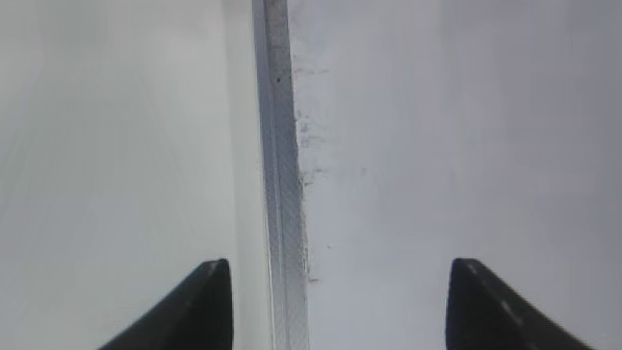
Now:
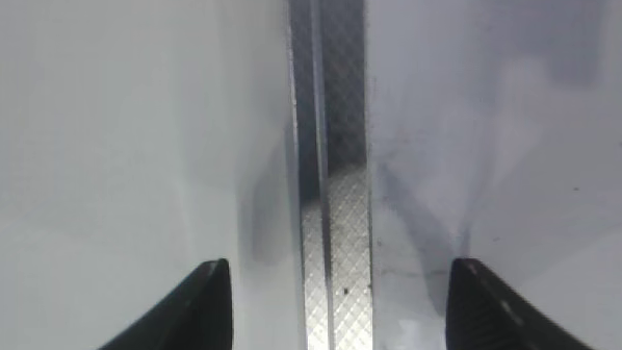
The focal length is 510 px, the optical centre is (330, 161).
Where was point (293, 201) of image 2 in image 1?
[252, 41]
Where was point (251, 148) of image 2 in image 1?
[232, 15]
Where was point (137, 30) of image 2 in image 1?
out of view
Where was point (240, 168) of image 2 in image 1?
[227, 25]
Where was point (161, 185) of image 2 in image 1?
[188, 33]
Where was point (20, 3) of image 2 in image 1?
out of view
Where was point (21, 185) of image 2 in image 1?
[119, 33]
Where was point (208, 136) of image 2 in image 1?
[211, 9]
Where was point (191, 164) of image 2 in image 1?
[203, 23]
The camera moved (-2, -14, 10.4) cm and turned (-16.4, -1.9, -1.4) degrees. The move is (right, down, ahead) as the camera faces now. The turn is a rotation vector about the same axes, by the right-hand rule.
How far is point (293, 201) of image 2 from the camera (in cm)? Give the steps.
Match in image 1: (252, 41)
Lens distortion: small
With the camera's turn undone = (252, 41) rotated by (16.4, 1.9, 1.4) degrees = (266, -130)
Disparity in y = -130 − 201 = -331 px
Pixels from centre = -130 − 161 = -291 px
Depth = (focal length × move down − pixels from centre × move ahead) / disparity = (510 × (-14) − (-291) × 10.4) / (-331) = (-7140 − (-3026.4)) / (-331) = -4113.6 / (-331) = 12.4 cm
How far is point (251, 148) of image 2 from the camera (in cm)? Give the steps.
Match in image 1: (232, 15)
Lens distortion: small
With the camera's turn undone = (232, 15) rotated by (16.4, 1.9, 1.4) degrees = (243, -163)
Disparity in y = -163 − 148 = -311 px
Pixels from centre = -163 − 161 = -324 px
Depth = (focal length × move down − pixels from centre × move ahead) / disparity = (510 × (-14) − (-324) × 10.4) / (-311) = (-7140 − (-3369.6)) / (-311) = -3770.4 / (-311) = 12.1 cm
